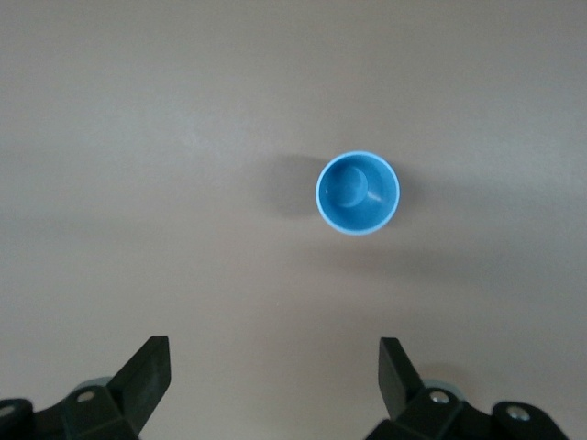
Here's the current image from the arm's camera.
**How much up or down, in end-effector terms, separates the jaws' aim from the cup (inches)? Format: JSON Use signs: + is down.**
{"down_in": -3.3}

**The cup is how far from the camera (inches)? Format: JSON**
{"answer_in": 17.8}

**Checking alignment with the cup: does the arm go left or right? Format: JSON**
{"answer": "right"}

